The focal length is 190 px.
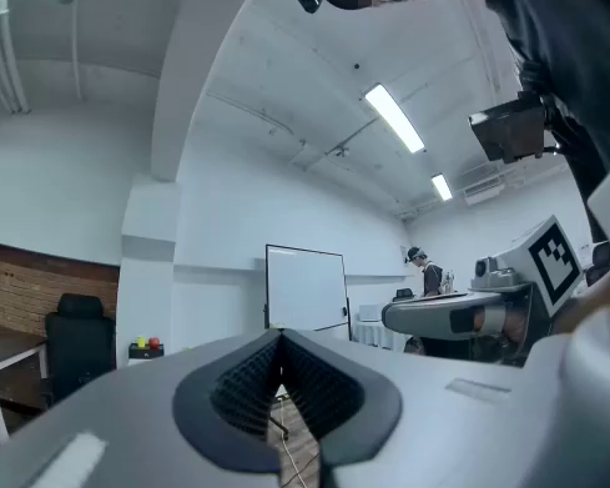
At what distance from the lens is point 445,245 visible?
388.4cm

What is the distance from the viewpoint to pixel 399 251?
4.058 metres

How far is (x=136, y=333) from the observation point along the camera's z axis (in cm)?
94.7

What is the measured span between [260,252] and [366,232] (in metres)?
2.111

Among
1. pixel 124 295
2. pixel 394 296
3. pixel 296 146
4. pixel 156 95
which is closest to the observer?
pixel 124 295

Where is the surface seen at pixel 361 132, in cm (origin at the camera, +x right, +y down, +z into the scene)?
(76.7, -144.3, 224.1)

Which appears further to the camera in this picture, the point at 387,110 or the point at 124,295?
the point at 387,110

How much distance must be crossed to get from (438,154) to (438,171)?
0.536 metres

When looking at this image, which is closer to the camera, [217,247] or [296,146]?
[217,247]

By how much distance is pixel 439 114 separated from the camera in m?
1.951

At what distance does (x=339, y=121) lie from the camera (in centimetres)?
206.7

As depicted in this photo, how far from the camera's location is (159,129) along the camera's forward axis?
805 millimetres

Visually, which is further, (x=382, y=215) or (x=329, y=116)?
(x=382, y=215)

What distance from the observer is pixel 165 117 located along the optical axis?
752mm

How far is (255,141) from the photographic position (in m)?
2.108

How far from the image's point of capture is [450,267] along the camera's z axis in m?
3.763

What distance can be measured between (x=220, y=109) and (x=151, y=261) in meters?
1.678

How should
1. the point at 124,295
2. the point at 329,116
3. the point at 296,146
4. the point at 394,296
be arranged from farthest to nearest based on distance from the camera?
1. the point at 394,296
2. the point at 296,146
3. the point at 329,116
4. the point at 124,295

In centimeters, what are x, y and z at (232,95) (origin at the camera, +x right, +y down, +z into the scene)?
(-71.2, -155.3, 154.7)

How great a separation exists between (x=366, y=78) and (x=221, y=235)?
85.37 inches

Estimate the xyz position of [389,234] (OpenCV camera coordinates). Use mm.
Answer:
(1816, -204, 3928)

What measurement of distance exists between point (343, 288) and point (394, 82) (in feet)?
7.942

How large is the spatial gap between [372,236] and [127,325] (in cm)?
353.0
